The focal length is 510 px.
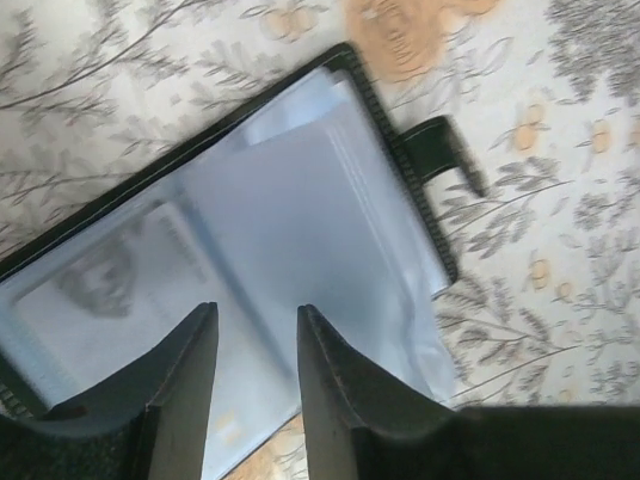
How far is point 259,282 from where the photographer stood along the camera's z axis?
167 millimetres

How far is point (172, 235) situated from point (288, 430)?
3.50 inches

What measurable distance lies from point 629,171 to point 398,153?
140 millimetres

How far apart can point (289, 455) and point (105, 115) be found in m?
0.138

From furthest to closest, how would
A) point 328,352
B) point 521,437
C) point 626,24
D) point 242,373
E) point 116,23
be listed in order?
1. point 626,24
2. point 242,373
3. point 116,23
4. point 328,352
5. point 521,437

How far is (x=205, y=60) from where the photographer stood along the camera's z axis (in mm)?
162

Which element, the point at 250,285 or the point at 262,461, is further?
the point at 262,461

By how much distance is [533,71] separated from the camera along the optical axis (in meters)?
0.227

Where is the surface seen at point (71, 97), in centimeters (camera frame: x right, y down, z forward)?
(-7.3, -4.2, 14.4)

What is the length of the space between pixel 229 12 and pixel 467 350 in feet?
0.544

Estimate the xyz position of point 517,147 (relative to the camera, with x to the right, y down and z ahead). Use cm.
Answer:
(8.3, -3.9, 22.8)

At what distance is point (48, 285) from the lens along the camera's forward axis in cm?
13.8

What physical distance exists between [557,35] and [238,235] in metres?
0.168

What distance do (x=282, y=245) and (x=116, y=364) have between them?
6.4 cm

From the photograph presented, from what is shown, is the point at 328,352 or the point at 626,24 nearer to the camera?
the point at 328,352

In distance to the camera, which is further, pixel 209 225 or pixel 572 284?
pixel 572 284

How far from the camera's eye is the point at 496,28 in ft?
0.706

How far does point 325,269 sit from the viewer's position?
6.90 inches

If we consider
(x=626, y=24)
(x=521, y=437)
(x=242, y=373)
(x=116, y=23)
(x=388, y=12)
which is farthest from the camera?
(x=626, y=24)

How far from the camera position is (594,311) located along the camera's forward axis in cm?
26.4

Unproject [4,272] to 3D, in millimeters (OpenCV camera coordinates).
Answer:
(-89, 9, 135)

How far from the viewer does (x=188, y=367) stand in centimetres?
9.2

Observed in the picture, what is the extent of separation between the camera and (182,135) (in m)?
0.161
